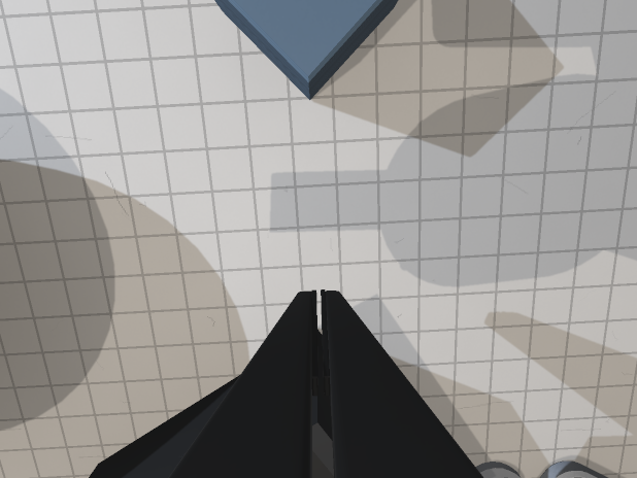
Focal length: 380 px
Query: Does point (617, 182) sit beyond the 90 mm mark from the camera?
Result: yes
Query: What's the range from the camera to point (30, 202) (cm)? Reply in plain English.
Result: The camera is separated from point (30, 202) by 13.5 cm.
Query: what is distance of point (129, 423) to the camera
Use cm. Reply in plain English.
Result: From the viewpoint of this photo, point (129, 423) is 15.8 cm away.
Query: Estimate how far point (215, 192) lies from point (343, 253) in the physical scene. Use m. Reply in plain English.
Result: Straight-line distance, point (343, 253) to point (215, 192): 0.052 m.
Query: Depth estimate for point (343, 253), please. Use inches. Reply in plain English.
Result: In this image, the depth of point (343, 253) is roughly 5.6 in.
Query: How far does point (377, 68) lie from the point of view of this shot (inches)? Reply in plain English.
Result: From the viewpoint of this photo, point (377, 68) is 5.0 in away.
